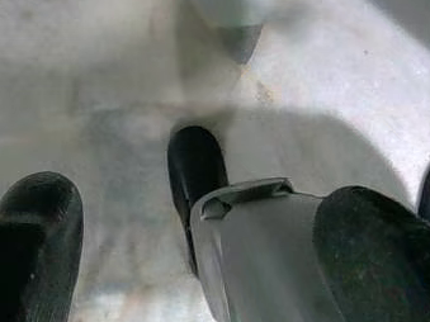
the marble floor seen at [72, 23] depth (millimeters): 618
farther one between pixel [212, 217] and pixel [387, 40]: pixel [387, 40]
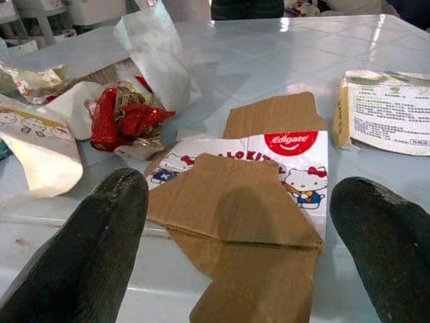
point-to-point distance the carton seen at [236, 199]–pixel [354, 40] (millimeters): 481
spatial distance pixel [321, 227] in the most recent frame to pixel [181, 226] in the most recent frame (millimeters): 71
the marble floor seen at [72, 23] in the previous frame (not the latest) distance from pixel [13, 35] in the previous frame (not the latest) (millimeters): 75
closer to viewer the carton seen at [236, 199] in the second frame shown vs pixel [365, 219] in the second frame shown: pixel [365, 219] in the second frame shown
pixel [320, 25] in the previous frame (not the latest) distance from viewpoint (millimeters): 665
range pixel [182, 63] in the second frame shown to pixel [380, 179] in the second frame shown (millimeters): 179
